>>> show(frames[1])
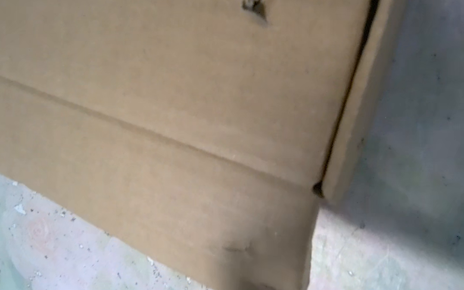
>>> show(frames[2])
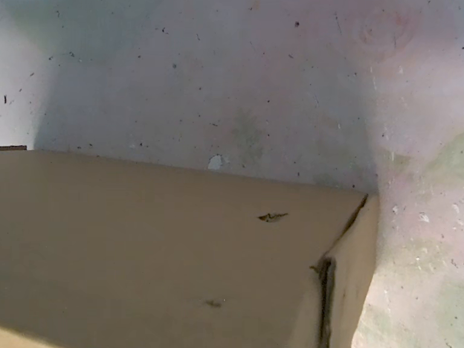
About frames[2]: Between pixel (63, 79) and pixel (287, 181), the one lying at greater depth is pixel (63, 79).
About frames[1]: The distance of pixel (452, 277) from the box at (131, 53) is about 155 millimeters.
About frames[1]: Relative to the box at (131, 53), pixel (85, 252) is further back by 131 millimeters.
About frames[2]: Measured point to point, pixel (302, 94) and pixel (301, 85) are 6 millimeters apart.
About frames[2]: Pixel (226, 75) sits 297 millimeters from the camera.
